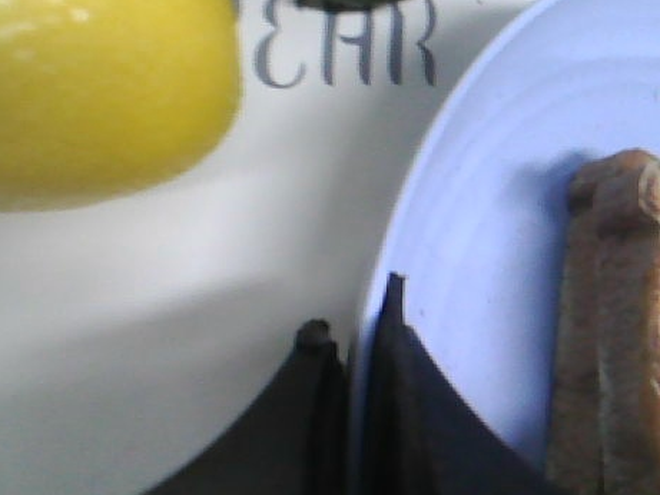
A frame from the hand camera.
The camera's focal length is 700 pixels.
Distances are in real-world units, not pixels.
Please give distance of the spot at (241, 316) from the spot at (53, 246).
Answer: 4.1 cm
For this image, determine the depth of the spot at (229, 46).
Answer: 12.2 cm
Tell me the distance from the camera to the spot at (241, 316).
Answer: 15.8 cm
